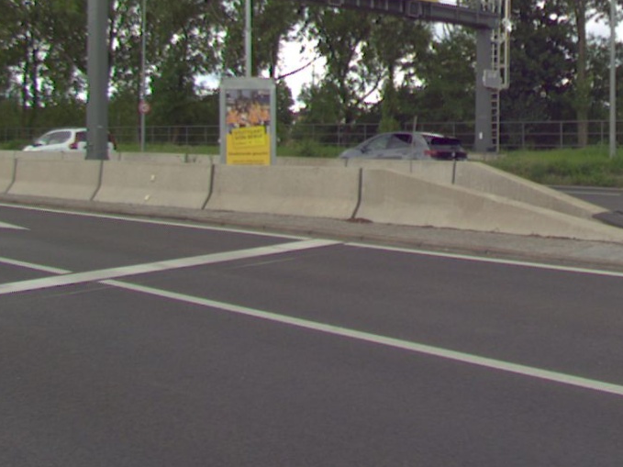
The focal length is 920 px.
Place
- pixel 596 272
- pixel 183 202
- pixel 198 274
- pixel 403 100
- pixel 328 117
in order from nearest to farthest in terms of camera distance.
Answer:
pixel 596 272
pixel 198 274
pixel 183 202
pixel 403 100
pixel 328 117

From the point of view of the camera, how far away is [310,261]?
11.6m

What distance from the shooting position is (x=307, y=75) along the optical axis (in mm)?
57172

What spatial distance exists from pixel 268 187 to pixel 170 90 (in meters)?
48.6

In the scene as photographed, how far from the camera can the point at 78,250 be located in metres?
14.1

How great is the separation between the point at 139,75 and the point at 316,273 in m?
56.4

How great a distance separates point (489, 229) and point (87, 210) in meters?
9.57

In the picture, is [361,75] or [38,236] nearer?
[38,236]

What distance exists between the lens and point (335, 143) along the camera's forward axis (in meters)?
55.1

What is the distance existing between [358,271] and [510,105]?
103 ft

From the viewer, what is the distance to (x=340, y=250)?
39.0 feet

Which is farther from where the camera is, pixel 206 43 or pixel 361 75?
pixel 206 43

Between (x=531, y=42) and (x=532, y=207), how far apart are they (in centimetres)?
2926

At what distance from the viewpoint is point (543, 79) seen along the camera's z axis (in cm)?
4004

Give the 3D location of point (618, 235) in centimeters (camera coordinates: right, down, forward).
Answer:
(359, 5, 1042)

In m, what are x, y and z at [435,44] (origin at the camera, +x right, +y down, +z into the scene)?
(6.00, -8.94, 43.93)

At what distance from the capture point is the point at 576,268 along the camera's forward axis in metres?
9.39

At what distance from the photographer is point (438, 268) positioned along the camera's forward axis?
10378 mm

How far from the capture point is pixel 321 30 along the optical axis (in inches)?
1966

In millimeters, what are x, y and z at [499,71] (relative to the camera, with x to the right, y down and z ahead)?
(8533, -7113, 40651)

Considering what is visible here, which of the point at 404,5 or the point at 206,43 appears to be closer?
the point at 404,5

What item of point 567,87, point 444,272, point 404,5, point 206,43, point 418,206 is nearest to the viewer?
point 444,272

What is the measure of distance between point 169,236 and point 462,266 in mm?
6020
